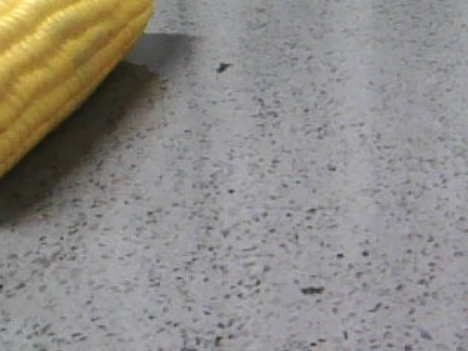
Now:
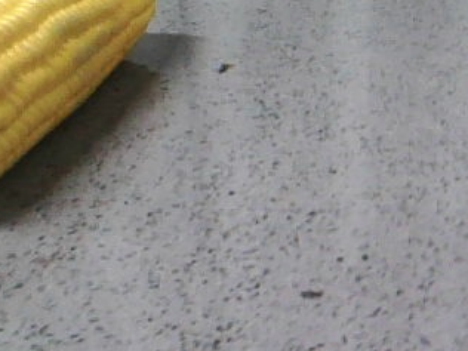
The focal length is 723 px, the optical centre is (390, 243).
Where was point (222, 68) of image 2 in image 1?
[221, 68]
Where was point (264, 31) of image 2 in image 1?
[262, 30]
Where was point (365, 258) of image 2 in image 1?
[365, 254]
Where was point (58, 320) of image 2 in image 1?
[60, 319]
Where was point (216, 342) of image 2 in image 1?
[218, 339]
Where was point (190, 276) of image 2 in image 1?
[190, 274]
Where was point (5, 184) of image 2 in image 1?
[6, 185]
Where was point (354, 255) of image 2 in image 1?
[355, 251]
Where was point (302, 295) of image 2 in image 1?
[303, 291]
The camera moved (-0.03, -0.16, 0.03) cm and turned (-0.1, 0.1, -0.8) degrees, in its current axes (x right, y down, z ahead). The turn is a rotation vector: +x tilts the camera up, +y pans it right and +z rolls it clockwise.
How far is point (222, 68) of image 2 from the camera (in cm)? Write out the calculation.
Match in image 1: (221, 68)
Lens distortion: small
Without the rotation = (221, 68) rotated by (0.1, -0.1, 0.8) degrees = (222, 64)
Disparity in y = 64 - 68 = -4 px, too small to triangulate
Depth ≈ 31.8 cm
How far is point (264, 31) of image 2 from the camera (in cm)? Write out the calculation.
Match in image 1: (262, 30)
Lens distortion: small
Without the rotation = (262, 30) rotated by (0.1, -0.1, 0.8) degrees = (264, 27)
Disparity in y = 27 - 31 = -4 px, too small to triangulate
Depth ≈ 35.5 cm
